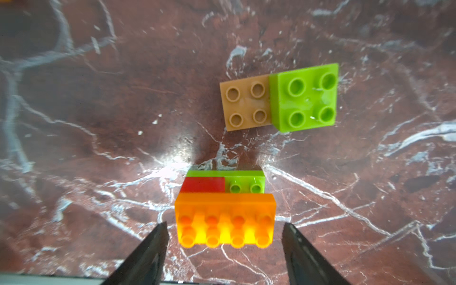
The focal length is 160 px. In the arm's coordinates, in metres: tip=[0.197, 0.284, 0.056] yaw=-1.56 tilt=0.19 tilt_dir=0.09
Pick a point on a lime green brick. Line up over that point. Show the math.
Lime green brick: pixel (305, 95)
Spot straight below the gripper: (225, 222)
Gap right in the picture: about 0.043 m
Gap up in the picture: about 0.074 m
Picture right, in the arm's axes = (cos(yaw), sin(yaw)) = (cos(-1.56), sin(-1.56)) = (0.011, -1.000)
Picture up, in the arm's axes = (-sin(yaw), cos(yaw)) = (1.000, 0.011)
Move = gap right * picture right + gap up * picture up = 0.043 * (0.011, -1.000) + 0.074 * (1.000, 0.011) = (0.074, -0.042) m
New position = tip + move = (0.197, 0.284) + (0.074, -0.042) = (0.271, 0.242) m
Distance to move = sqrt(0.074^2 + (-0.042)^2) = 0.085 m
Lined up before the move (within 0.02 m)? 0.085 >= 0.02, so no
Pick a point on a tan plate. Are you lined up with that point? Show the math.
Tan plate: pixel (245, 106)
Spot straight below the gripper: (225, 222)
Gap right in the picture: about 0.013 m
Gap up in the picture: about 0.066 m
Picture right, in the arm's axes = (cos(yaw), sin(yaw)) = (cos(-1.56), sin(-1.56)) = (0.011, -1.000)
Picture up, in the arm's axes = (-sin(yaw), cos(yaw)) = (1.000, 0.011)
Move = gap right * picture right + gap up * picture up = 0.013 * (0.011, -1.000) + 0.066 * (1.000, 0.011) = (0.066, -0.012) m
New position = tip + move = (0.197, 0.284) + (0.066, -0.012) = (0.263, 0.272) m
Distance to move = sqrt(0.066^2 + (-0.012)^2) = 0.067 m
Lined up (within 0.02 m)? 0.067 >= 0.02, so no
